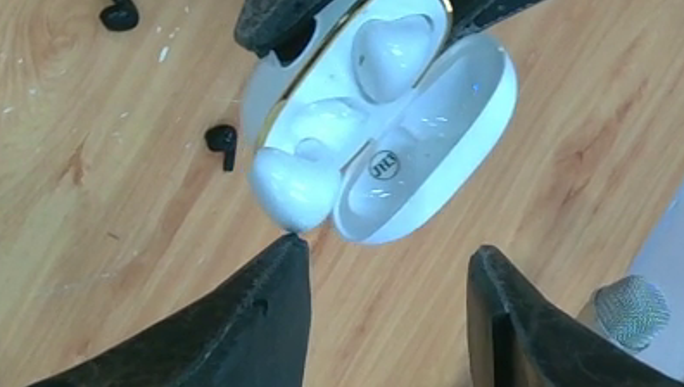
In this image, the depth of point (64,30) is roughly 37.3 cm.
From the look of it, point (406,294) is 55.9 cm from the camera.
Point (655,44) is at a depth of 59.3 cm.
From where the picture was taken, point (532,216) is about 59.6 cm away.
The distance from the camera to point (491,175) is 55.5 cm.
